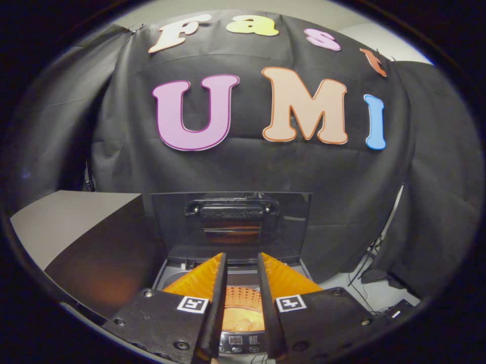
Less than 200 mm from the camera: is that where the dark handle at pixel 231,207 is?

Nope.

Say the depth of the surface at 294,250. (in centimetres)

Looks like 36.6 cm.

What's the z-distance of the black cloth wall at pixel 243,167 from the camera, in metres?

Approximately 0.542 m.

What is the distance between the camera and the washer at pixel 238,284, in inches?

Depth: 12.6 in.

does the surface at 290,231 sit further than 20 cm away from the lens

Yep.

